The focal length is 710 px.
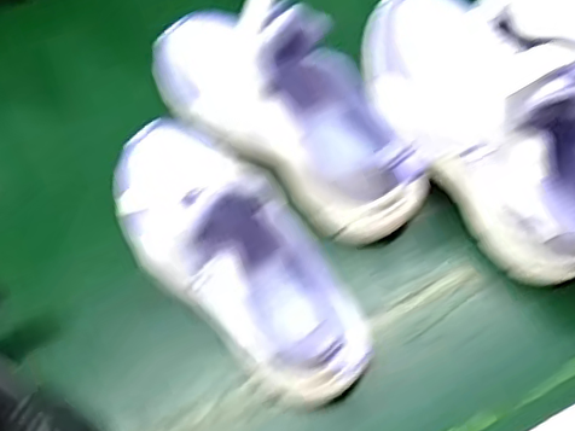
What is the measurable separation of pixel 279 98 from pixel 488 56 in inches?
5.88

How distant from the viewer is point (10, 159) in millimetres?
588

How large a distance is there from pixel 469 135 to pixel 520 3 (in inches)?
5.67

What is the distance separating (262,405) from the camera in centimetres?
49.9

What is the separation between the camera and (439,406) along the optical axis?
498mm

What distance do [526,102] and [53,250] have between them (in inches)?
14.23

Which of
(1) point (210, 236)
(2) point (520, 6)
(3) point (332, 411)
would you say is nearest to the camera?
(1) point (210, 236)

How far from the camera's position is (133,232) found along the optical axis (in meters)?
0.522

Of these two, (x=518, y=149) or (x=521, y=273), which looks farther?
(x=521, y=273)

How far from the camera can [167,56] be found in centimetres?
56.5

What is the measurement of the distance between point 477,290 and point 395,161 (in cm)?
13.8

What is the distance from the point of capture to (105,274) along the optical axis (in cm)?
54.8

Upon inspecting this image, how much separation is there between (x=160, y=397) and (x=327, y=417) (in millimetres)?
121

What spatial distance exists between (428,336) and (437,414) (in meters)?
0.056

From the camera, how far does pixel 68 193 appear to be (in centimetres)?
57.4

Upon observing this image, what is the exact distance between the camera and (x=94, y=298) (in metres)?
0.541

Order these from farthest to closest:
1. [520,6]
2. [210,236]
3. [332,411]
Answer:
[520,6], [332,411], [210,236]

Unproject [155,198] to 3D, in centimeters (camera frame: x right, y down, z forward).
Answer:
(-9.6, -1.2, 51.9)

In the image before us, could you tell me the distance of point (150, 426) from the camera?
50.4 centimetres

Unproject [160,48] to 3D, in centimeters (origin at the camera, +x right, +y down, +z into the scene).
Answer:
(-10.2, -13.3, 57.0)

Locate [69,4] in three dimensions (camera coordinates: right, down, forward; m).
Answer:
(-0.206, -0.200, 0.676)

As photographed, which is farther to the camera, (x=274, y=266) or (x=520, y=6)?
(x=520, y=6)

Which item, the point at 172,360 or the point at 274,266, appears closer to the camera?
the point at 274,266
